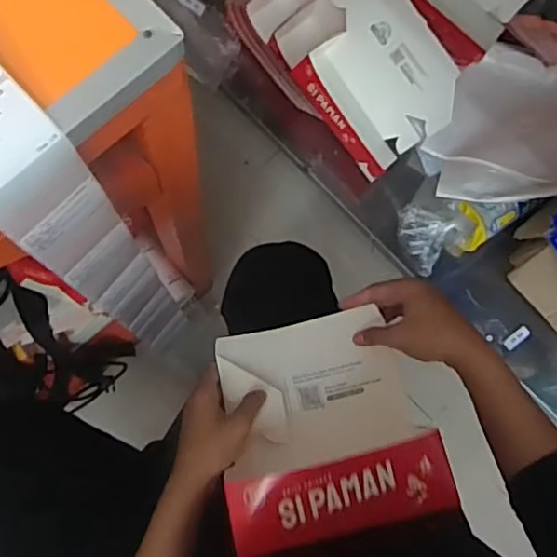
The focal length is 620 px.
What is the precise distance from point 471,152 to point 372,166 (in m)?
0.176

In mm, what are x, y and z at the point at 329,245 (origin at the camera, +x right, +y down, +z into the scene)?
(106, -69, 1291)

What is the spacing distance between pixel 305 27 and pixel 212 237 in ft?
1.439

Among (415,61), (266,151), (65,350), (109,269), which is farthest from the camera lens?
(266,151)

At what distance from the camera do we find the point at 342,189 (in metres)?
1.253

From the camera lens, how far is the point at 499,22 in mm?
1103

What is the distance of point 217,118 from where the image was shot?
1183 mm

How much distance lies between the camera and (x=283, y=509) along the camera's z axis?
0.452m

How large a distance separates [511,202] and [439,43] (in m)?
0.293

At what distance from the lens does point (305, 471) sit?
17.97 inches

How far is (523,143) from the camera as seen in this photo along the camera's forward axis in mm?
1064

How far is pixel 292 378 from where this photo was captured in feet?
1.950

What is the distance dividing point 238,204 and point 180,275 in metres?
0.364

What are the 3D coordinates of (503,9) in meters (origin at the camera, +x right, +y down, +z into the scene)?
(0.392, -0.467, 1.097)

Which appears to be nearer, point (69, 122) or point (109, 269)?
point (69, 122)

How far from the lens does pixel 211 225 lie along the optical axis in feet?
4.200

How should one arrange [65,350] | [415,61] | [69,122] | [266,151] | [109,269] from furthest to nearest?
[266,151] > [415,61] > [65,350] > [109,269] > [69,122]

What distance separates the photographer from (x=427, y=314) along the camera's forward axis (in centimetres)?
56.4

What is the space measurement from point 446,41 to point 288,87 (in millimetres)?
280

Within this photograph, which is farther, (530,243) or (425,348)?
(530,243)

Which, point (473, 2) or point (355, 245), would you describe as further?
point (355, 245)

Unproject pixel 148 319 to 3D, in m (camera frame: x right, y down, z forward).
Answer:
(-0.148, 0.046, 0.703)

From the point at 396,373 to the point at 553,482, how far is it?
0.159 m
